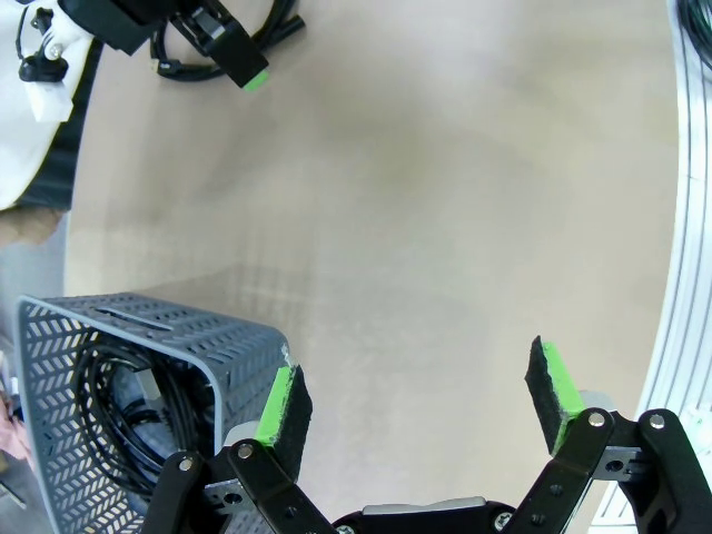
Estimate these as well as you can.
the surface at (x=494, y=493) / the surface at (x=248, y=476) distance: 0.30 m
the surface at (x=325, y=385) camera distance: 0.33 m
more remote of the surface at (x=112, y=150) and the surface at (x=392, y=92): the surface at (x=112, y=150)
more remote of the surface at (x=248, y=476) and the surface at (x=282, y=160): the surface at (x=282, y=160)
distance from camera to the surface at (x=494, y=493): 0.30 m
